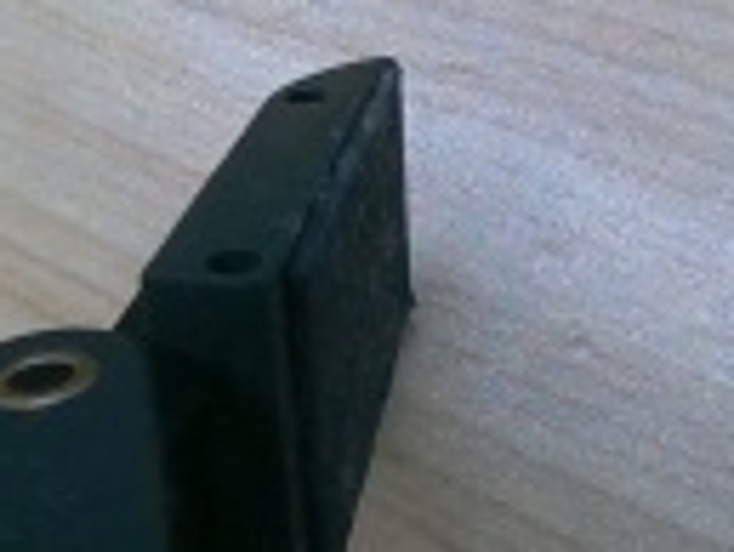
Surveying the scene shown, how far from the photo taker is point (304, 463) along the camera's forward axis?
2.81 inches

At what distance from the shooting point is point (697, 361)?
4.07 inches

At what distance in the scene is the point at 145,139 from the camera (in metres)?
0.121

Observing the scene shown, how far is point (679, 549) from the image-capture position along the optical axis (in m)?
0.098

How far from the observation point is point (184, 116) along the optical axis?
0.397ft

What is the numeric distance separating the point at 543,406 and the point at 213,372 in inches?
1.67

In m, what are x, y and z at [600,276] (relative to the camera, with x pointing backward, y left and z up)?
(-0.108, -0.021, 0.000)

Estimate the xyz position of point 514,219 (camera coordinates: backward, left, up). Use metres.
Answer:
(-0.111, -0.013, 0.005)

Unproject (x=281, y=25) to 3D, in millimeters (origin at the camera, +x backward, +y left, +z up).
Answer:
(-123, 8, 25)

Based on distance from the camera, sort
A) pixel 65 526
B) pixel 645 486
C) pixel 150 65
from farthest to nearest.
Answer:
pixel 150 65 → pixel 645 486 → pixel 65 526

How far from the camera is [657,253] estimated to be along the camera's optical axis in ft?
0.353

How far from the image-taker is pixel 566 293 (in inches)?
4.24

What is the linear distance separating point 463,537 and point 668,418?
0.063 ft

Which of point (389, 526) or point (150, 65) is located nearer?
point (389, 526)

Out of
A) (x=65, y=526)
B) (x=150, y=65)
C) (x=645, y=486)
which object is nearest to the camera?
(x=65, y=526)

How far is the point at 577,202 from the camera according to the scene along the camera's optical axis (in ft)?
0.364

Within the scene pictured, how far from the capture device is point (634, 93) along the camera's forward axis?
11.4 centimetres

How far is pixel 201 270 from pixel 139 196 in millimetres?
52

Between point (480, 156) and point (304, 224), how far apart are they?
46 mm

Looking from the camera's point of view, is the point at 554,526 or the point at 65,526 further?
the point at 554,526
